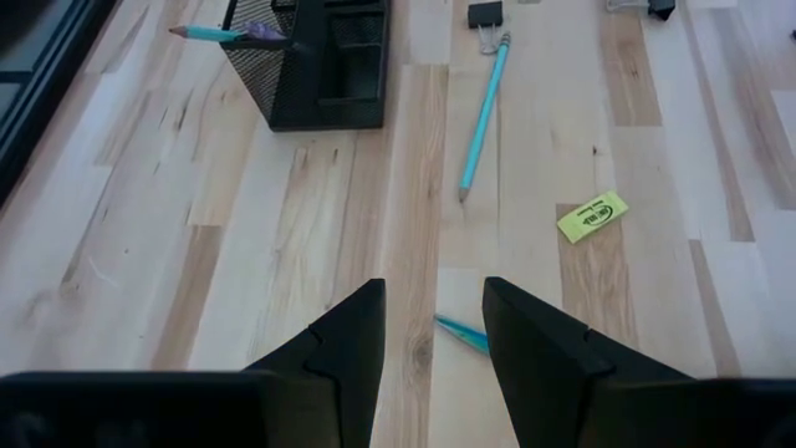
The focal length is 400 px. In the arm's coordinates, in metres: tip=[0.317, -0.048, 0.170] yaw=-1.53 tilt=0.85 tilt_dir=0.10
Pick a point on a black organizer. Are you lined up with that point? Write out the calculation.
Black organizer: at (314, 76)
Spot straight below the gripper: (438, 385)
Error right in the picture ≈ -0.088 m
Error up in the picture ≈ 0.226 m
Picture right, in the arm's axes = (cos(yaw), sin(yaw)) = (cos(-1.53), sin(-1.53)) = (0.041, -0.999)
Picture up, in the arm's axes = (-sin(yaw), cos(yaw)) = (0.999, 0.041)
Move = error right * picture right + error up * picture up = -0.088 * (0.041, -0.999) + 0.226 * (0.999, 0.041) = (0.222, 0.097) m
Goal = tip + move = (0.317, -0.048) + (0.222, 0.097) = (0.539, 0.049) m
Length of the move = sqrt(0.222^2 + 0.097^2) = 0.242 m
Lined up (within 0.02 m)? 0.242 >= 0.02, so no
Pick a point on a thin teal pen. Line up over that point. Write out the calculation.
Thin teal pen: at (476, 143)
Spot straight below the gripper: (438, 385)
Error right in the picture ≈ 0.042 m
Error up in the picture ≈ 0.187 m
Picture right, in the arm's axes = (cos(yaw), sin(yaw)) = (cos(-1.53), sin(-1.53)) = (0.041, -0.999)
Picture up, in the arm's axes = (-sin(yaw), cos(yaw)) = (0.999, 0.041)
Move = error right * picture right + error up * picture up = 0.042 * (0.041, -0.999) + 0.187 * (0.999, 0.041) = (0.189, -0.034) m
Goal = tip + move = (0.317, -0.048) + (0.189, -0.034) = (0.506, -0.082) m
Length of the move = sqrt(0.189^2 + (-0.034)^2) = 0.192 m
Lined up already (within 0.02 m)? 0.192 >= 0.02, so no
